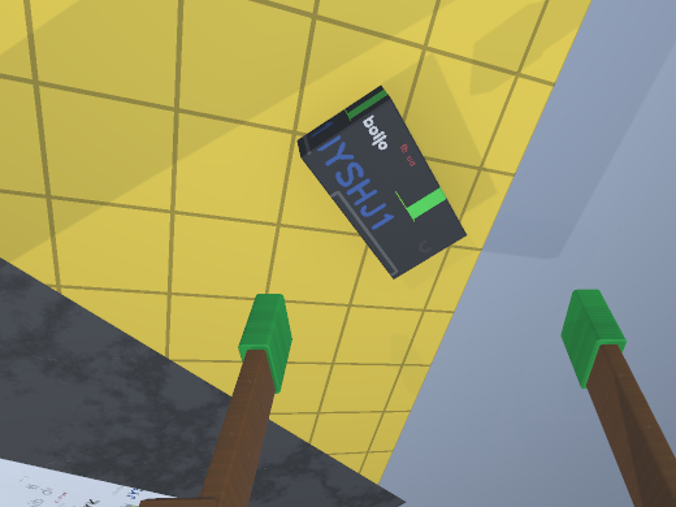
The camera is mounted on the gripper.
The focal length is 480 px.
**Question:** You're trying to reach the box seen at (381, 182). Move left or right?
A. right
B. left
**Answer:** B. left

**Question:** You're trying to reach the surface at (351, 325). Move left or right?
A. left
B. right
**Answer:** A. left

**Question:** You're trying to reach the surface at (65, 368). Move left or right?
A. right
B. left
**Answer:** B. left

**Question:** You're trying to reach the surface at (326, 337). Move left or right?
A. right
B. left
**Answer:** B. left

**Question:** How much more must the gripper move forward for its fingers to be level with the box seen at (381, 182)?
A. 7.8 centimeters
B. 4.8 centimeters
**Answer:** A. 7.8 centimeters

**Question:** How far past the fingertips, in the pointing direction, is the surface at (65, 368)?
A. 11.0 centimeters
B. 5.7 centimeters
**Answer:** B. 5.7 centimeters

